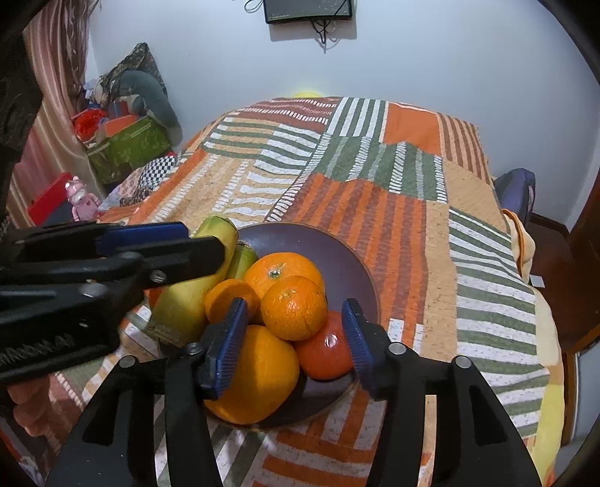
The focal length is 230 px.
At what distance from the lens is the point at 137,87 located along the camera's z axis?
2.976ft

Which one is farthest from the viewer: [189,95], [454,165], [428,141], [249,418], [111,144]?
[189,95]

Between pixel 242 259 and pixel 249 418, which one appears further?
pixel 242 259

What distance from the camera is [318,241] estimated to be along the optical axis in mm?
219

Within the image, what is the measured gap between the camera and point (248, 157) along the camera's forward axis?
35.2cm

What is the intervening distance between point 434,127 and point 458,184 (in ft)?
0.520

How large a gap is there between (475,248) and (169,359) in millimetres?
314

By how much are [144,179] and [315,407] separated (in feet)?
3.028

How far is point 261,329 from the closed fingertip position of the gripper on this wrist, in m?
0.022

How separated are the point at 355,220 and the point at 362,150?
150 mm

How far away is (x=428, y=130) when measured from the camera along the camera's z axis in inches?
13.91

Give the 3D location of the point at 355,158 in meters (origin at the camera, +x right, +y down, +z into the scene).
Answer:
(0.096, -0.138, 0.329)

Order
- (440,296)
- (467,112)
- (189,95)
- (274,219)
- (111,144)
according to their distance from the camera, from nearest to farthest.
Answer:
(440,296) < (274,219) < (467,112) < (111,144) < (189,95)

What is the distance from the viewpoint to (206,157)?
0.359 metres

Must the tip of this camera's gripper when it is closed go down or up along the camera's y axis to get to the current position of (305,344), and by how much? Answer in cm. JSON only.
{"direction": "down", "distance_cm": 2.2}

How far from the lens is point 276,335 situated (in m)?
0.125

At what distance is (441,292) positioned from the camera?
0.597 feet

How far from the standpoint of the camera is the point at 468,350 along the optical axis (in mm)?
140

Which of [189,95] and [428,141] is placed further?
[189,95]

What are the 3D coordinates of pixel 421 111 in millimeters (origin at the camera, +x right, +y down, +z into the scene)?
(292, -312, 399)

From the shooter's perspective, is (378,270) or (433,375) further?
(378,270)

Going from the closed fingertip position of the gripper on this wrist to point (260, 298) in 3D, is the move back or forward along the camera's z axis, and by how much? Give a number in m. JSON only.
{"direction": "forward", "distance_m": 0.028}

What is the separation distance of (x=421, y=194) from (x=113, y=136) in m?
1.467

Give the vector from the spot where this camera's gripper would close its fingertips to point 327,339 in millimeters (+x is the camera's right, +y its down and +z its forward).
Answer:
(19, 18, 0)

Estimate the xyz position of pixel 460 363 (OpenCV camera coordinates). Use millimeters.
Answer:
(61, 42, 60)

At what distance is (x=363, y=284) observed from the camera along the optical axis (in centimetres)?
18.2

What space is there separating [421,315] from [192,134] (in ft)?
5.292
